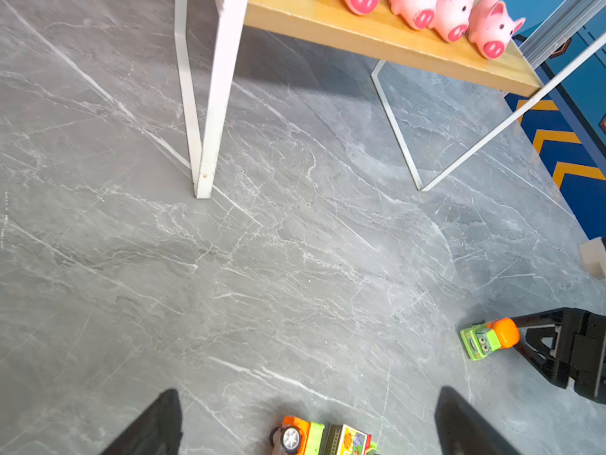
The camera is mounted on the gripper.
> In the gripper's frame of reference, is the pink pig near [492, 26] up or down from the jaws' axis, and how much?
4.5 in up
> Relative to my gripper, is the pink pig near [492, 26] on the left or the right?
right
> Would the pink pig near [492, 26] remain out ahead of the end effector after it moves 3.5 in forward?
yes
